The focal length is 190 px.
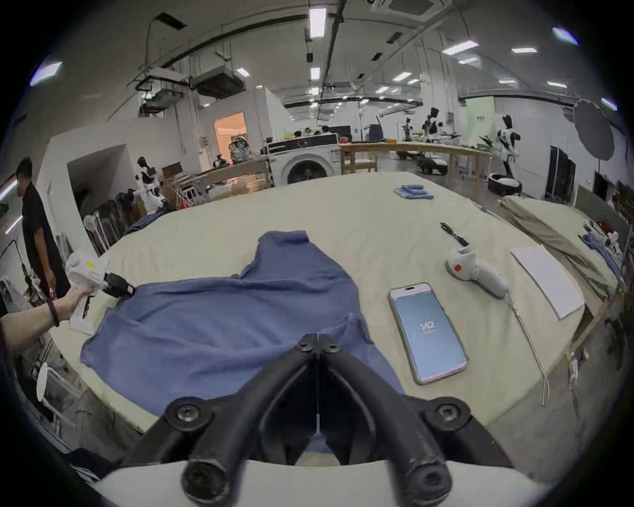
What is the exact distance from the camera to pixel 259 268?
379mm

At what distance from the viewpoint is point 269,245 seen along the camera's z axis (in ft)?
1.418

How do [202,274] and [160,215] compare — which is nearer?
[202,274]

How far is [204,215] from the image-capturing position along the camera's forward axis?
2.704 feet

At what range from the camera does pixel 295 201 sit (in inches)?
29.35

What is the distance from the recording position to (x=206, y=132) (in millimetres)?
4864

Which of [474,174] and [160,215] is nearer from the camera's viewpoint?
[160,215]

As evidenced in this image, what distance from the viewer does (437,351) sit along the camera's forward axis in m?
0.178

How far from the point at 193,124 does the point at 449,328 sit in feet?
23.431

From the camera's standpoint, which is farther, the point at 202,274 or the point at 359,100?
the point at 359,100

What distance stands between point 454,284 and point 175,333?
49.7cm

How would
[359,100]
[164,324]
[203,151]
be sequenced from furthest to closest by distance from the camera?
[359,100]
[203,151]
[164,324]

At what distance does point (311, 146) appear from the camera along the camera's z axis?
1.377 m

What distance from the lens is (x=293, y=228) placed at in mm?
525

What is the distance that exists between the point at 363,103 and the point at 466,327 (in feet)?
28.806

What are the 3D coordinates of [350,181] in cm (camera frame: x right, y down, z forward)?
(17.4, -36.9, 90.9)

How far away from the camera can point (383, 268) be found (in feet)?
1.092

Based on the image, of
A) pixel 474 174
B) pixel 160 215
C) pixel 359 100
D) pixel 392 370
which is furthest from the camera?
pixel 359 100

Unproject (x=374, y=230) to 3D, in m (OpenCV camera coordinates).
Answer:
(0.144, -0.058, 0.452)

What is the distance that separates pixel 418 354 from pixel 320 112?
862.2 centimetres

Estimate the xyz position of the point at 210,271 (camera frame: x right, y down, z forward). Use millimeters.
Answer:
(-255, 42, 406)

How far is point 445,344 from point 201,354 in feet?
1.102

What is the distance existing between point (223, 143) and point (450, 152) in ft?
21.793
